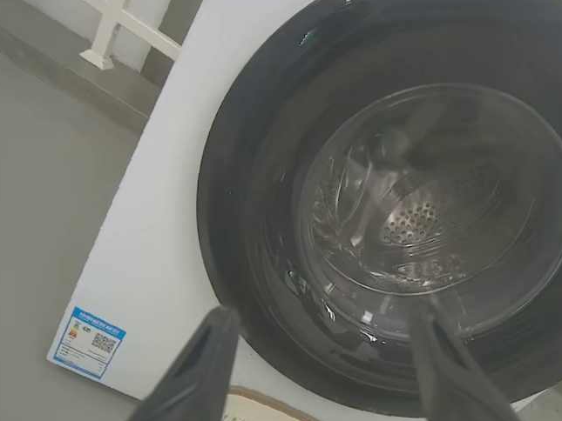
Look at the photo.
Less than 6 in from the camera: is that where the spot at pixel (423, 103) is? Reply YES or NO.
NO

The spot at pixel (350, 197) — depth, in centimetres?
Approximately 46.9 cm.

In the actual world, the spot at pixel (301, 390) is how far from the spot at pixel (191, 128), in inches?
Somewhere around 13.8 in.

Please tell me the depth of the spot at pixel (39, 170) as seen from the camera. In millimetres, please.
868 mm, roughly.

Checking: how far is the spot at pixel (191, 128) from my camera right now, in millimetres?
401 mm or so.

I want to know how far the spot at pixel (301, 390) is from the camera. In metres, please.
0.538 m from the camera.

